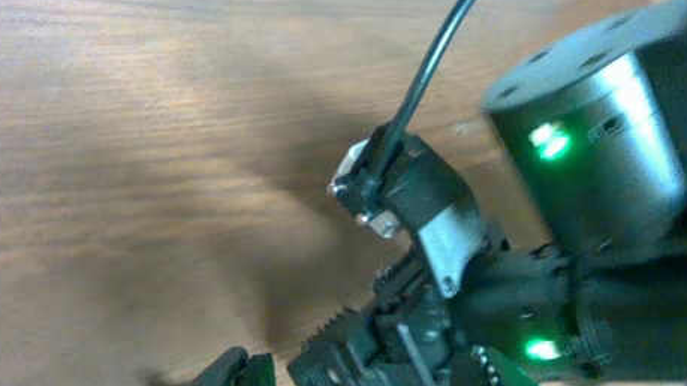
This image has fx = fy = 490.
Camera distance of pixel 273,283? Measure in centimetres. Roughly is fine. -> 33 centimetres
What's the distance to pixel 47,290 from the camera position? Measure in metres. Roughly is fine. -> 0.28 metres
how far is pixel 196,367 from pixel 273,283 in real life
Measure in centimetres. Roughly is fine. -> 7 centimetres
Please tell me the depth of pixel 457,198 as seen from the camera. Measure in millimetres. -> 208 millimetres
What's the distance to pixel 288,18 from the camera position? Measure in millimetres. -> 461 millimetres
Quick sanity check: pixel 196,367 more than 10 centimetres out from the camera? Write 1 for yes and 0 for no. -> 1
